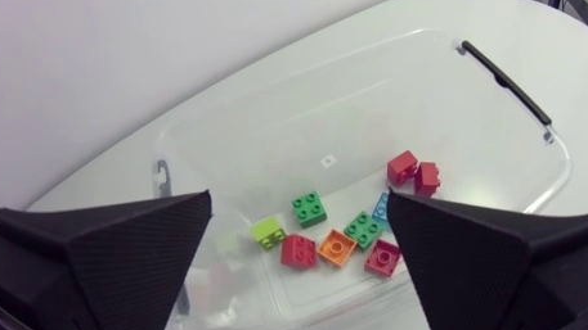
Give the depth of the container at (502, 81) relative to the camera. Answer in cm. 17.5
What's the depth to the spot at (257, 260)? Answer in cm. 32.6
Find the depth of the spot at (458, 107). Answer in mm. 238
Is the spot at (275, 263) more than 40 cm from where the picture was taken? no
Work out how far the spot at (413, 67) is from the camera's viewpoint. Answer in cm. 25.0
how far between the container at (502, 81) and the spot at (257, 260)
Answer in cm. 30.4
